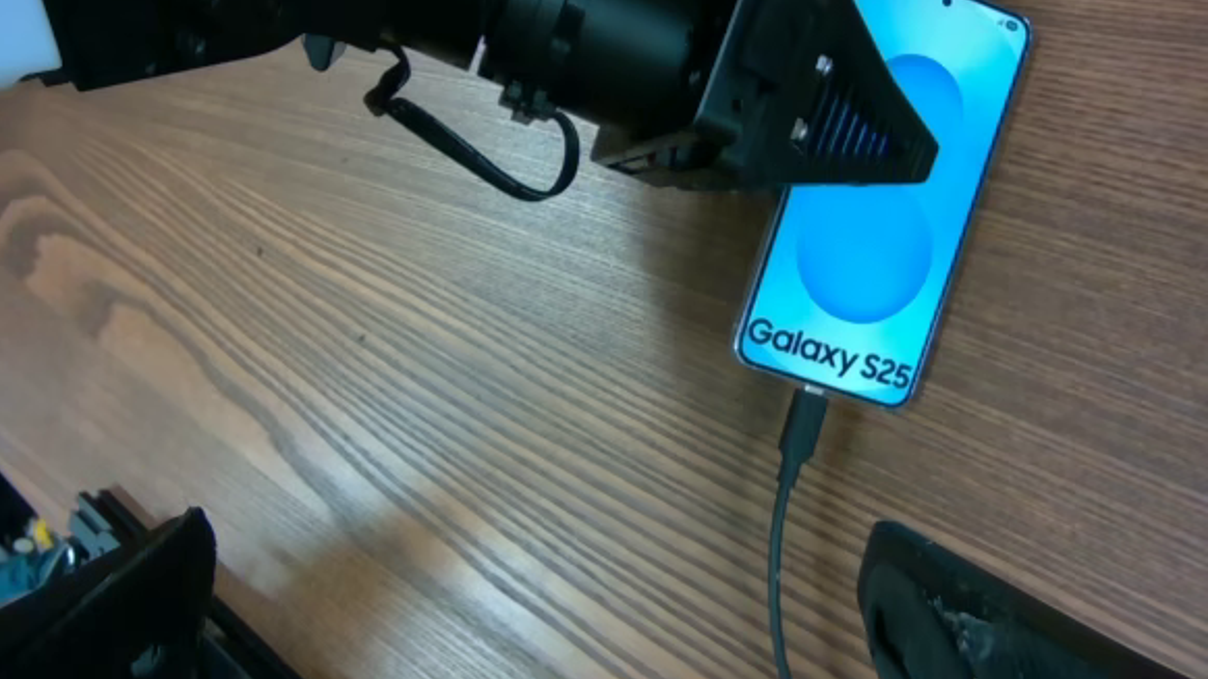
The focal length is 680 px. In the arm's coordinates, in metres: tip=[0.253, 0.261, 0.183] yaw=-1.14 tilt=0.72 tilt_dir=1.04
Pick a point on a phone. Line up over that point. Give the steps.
Phone: at (849, 289)
Where the gripper would land: (759, 457)
Error right in the picture ~ 0.038 m
Error up in the picture ~ 0.061 m
Picture right, in the arm's axes = (cos(yaw), sin(yaw)) = (cos(-1.14), sin(-1.14)) = (0.418, -0.909)
Picture up, in the arm's axes = (-sin(yaw), cos(yaw)) = (0.909, 0.418)
Move = error right * picture right + error up * picture up = 0.038 * (0.418, -0.909) + 0.061 * (0.909, 0.418) = (0.071, -0.009) m
Target = tip + move = (0.253, 0.261) + (0.071, -0.009) = (0.324, 0.252) m
Distance to move = sqrt(0.071**2 + (-0.009)**2) = 0.072 m
Already lined up (within 0.02 m)? 0.072 >= 0.02, so no
